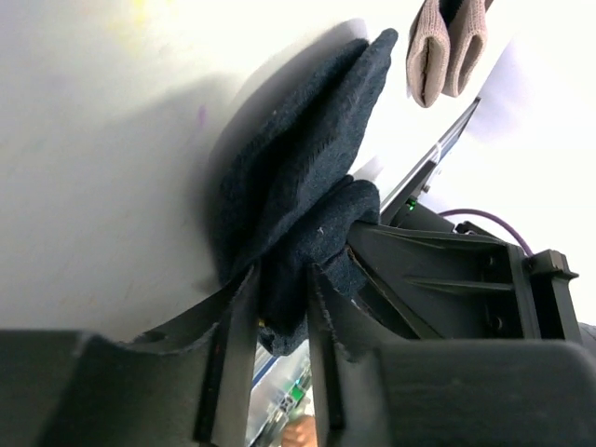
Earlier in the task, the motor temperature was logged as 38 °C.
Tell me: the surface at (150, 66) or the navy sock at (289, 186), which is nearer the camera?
the surface at (150, 66)
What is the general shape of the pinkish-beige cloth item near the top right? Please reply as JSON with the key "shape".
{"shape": "elongated, folded, with rounded ends"}
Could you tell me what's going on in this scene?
A black gripper at the bottom edge is at a piece of dark navy fabric on a pale surface, and another black gripper reaches in from the right to the same fabric. A folded pinkish-beige cloth item lies near the top right, and part of a purple cable shows at the right.
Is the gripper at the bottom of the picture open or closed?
It looks nearly closed, with its two fingers pinching what is between them.
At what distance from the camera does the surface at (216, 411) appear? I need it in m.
0.077m
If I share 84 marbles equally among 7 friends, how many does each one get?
Each friend gets 12 marbles.
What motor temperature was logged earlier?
The motor temperature was logged as 38 °C.
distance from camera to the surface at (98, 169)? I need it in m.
0.064m
